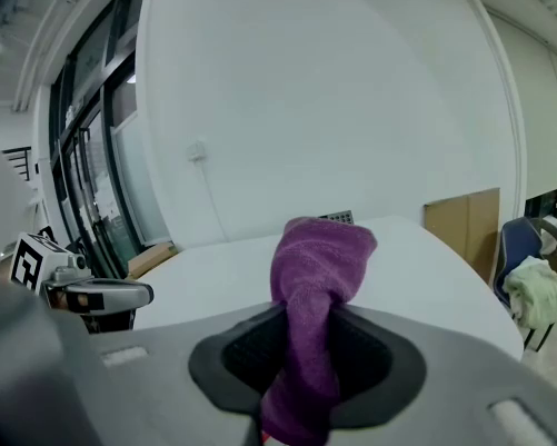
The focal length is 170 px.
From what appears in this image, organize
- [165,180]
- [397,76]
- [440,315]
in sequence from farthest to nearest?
[165,180] > [397,76] > [440,315]

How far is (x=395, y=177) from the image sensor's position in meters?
0.667

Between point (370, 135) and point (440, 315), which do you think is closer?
point (440, 315)

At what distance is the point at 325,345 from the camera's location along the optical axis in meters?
0.086

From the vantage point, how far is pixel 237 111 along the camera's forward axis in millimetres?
737

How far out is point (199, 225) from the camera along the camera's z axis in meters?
0.961

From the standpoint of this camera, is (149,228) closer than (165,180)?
No

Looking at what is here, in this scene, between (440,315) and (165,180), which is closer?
(440,315)

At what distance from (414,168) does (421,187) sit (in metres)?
0.108

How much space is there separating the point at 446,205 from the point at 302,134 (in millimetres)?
839

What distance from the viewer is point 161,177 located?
36.23 inches

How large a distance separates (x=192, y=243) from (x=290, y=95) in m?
0.973

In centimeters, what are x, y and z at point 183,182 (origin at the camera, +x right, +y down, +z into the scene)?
(-54.1, -22.3, 90.4)

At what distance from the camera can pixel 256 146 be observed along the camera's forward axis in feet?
2.522

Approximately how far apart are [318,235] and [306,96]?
0.802m

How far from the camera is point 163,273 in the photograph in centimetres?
71.6

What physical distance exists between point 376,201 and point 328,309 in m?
0.785

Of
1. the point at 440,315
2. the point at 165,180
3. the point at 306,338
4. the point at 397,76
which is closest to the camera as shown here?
the point at 306,338

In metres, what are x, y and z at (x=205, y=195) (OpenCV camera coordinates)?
(-0.404, -0.150, 0.899)

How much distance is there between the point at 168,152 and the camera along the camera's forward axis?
34.26 inches

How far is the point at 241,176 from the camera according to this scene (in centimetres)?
82.6

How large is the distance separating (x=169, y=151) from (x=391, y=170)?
3.918 ft

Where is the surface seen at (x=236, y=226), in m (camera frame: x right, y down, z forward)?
(-0.229, 0.018, 0.912)
